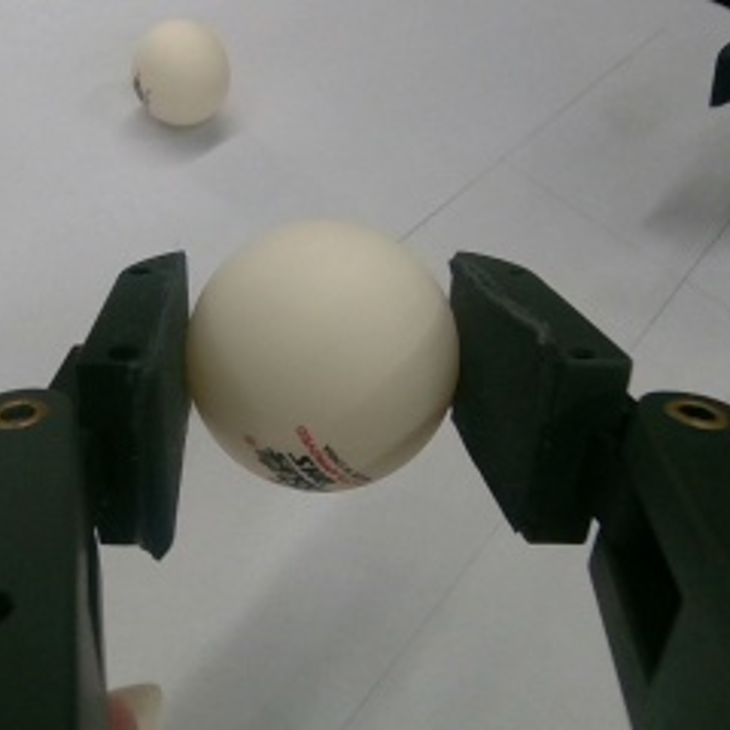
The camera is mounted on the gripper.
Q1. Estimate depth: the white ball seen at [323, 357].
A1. It's 3.8 in away.

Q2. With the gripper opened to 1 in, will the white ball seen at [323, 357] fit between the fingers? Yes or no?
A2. No.

